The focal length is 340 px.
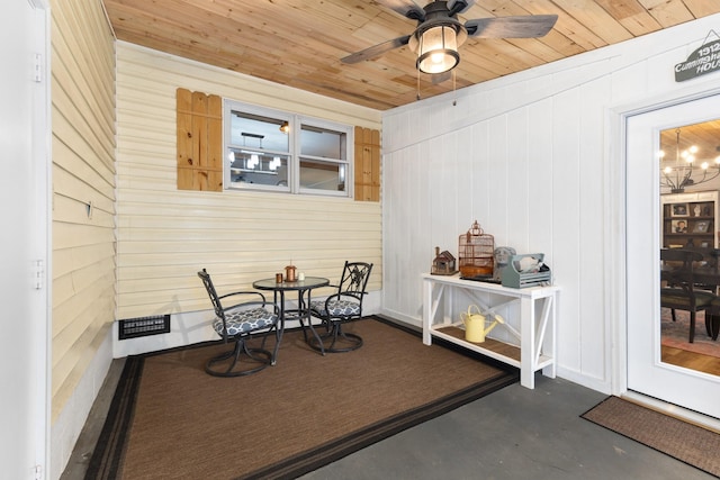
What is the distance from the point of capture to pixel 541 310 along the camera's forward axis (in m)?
3.10

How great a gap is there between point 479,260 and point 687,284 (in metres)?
1.58

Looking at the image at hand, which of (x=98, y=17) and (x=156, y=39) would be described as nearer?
(x=98, y=17)

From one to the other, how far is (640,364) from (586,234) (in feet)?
3.47

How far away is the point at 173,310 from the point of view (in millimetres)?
3561

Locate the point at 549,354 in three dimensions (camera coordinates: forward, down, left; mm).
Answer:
(2990, 1023, -1689)

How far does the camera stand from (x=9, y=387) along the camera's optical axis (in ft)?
3.97

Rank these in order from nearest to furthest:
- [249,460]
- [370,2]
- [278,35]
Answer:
[249,460] < [370,2] < [278,35]

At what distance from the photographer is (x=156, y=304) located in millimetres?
3471

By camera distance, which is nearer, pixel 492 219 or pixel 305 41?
pixel 305 41

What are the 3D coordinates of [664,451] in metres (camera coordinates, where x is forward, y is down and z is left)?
(1.96, 1.23, -1.77)

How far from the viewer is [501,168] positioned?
3426 mm

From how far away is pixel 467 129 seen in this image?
3.77 meters

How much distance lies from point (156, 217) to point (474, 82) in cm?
364

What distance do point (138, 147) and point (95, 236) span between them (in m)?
1.32

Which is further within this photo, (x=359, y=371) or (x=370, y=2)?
(x=359, y=371)

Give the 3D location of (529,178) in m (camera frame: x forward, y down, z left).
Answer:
(3.18, -0.59, -1.61)

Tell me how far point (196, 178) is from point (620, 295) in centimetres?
410

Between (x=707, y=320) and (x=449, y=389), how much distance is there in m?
1.84

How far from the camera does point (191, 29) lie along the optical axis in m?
2.92

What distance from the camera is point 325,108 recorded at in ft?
14.7

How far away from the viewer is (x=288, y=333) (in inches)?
165

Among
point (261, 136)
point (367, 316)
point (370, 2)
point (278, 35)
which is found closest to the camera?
point (370, 2)
